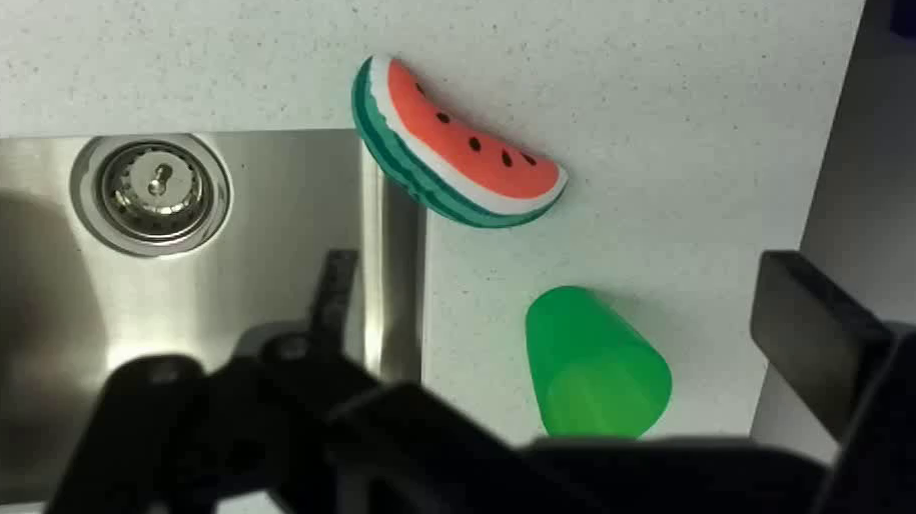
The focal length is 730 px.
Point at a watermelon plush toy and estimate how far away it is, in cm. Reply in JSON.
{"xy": [458, 154], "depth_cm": 37.3}
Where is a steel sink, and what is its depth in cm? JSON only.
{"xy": [280, 229], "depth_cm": 60.8}
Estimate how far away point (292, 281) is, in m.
0.63
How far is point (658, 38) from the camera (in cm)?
41.4
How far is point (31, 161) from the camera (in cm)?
56.0
